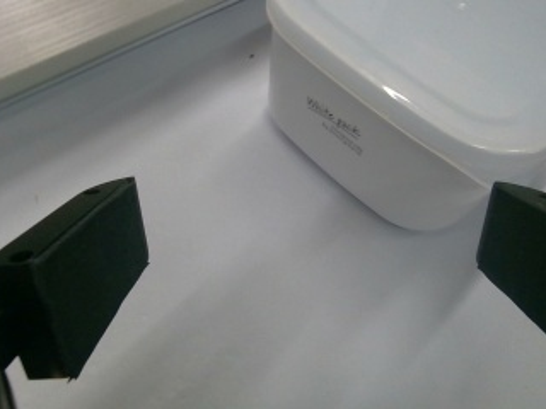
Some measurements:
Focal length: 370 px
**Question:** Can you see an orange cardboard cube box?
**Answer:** No

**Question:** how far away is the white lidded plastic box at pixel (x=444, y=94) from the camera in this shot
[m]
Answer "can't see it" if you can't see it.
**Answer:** 0.106 m

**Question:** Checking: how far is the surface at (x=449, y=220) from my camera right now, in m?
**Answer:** 0.144 m

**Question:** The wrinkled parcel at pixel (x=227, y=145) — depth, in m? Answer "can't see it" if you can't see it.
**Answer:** can't see it

